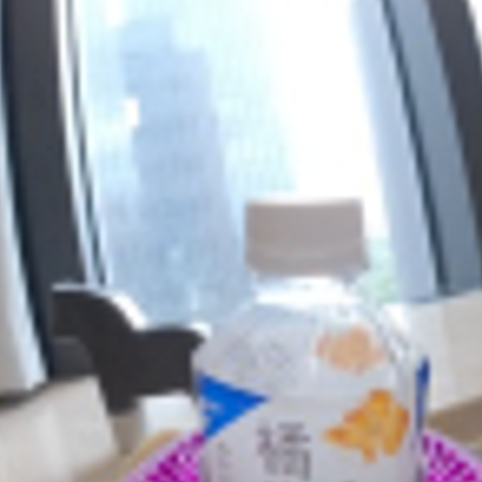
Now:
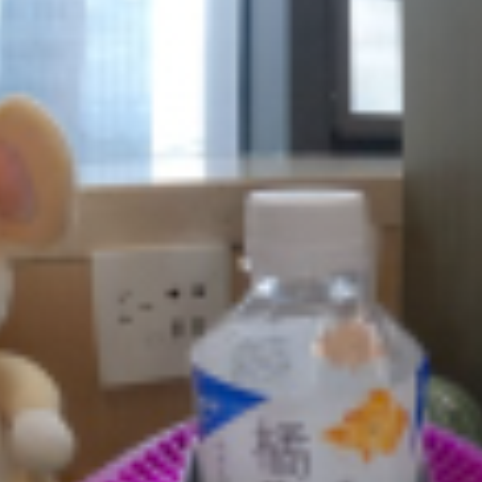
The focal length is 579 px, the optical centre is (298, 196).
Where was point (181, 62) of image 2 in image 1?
[370, 216]
